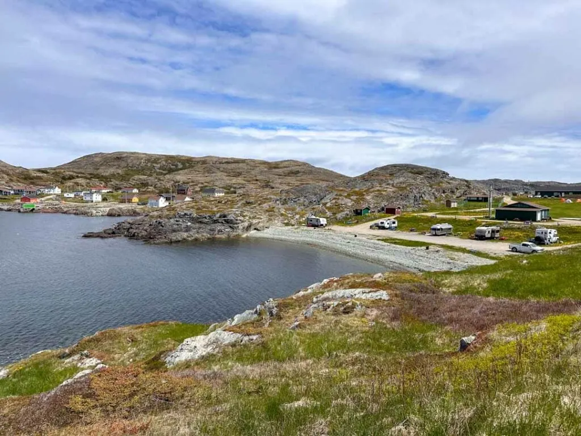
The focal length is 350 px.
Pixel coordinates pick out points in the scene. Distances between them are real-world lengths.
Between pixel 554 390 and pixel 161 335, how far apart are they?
96.4 ft

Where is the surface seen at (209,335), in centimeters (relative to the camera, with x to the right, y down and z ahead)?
(-502, 726, 2169)

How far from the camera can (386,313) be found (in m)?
22.1

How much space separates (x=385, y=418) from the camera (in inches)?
271

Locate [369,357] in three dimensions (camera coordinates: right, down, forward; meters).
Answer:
(3.24, 5.70, 14.39)

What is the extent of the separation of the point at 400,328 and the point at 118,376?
13.7 metres

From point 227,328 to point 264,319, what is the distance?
16.0 ft

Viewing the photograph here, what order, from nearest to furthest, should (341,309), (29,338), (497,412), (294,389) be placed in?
1. (497,412)
2. (294,389)
3. (341,309)
4. (29,338)

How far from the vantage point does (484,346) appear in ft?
38.1

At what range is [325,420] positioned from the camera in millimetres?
7250

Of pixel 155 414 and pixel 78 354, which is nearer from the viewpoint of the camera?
pixel 155 414

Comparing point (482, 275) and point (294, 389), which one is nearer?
point (294, 389)

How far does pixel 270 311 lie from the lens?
28.1 m

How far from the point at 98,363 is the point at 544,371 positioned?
25.3 m

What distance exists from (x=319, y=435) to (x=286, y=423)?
894mm

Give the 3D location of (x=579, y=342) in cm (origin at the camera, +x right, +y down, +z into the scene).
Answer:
(813, 350, 988)

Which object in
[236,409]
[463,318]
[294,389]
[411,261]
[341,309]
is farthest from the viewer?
[411,261]

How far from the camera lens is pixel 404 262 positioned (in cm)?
6825

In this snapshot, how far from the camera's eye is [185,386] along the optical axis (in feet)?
38.7

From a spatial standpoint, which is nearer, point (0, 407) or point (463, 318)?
point (0, 407)

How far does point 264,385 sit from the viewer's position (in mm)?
11430

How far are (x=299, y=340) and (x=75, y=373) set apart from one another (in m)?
15.0

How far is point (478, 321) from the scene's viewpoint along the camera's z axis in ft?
58.5
